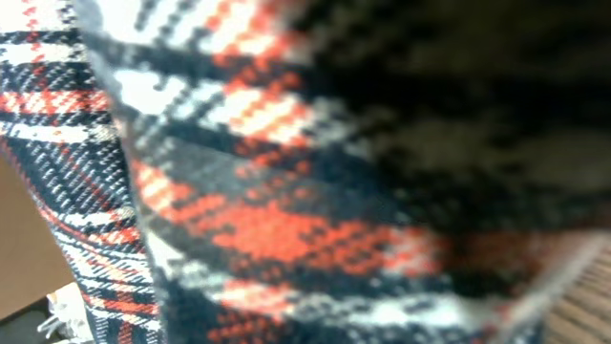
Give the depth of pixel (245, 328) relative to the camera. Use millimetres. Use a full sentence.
The depth of pixel (245, 328) is 61 millimetres.
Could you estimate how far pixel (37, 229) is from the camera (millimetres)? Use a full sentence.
From the viewpoint of this photo, pixel (37, 229) is 299 millimetres away.
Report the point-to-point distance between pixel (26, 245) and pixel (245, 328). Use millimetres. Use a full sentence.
The distance separating pixel (26, 245) and pixel (245, 328) is roughly 354 millimetres.
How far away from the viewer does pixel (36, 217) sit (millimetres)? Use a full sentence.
The depth of pixel (36, 217) is 295 millimetres.
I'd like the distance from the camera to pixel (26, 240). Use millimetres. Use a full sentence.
The distance from the camera to pixel (26, 240) is 296 millimetres.
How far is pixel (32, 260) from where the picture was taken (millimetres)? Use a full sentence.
Pixel (32, 260) lies at roughly 305 millimetres from the camera.
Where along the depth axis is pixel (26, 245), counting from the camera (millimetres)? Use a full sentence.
From the look of it, pixel (26, 245) is 297 millimetres from the camera.
